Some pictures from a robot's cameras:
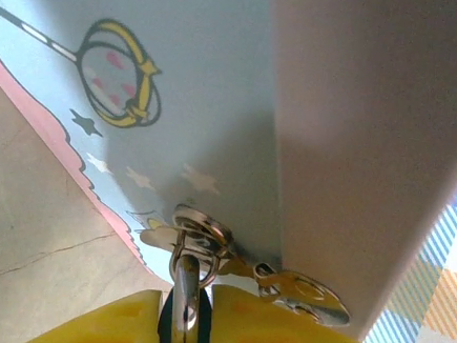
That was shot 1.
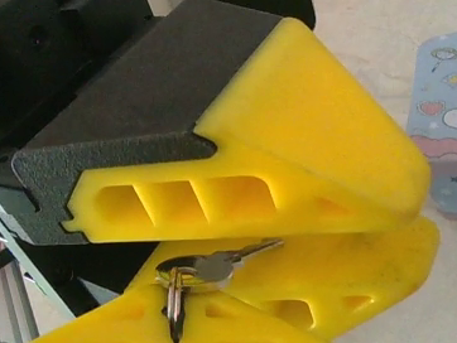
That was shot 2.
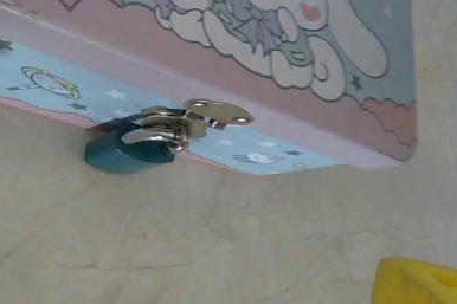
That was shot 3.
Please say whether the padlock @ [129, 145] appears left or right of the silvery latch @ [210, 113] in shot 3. left
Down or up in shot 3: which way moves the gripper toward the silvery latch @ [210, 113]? up
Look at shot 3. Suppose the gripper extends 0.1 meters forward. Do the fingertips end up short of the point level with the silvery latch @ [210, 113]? no
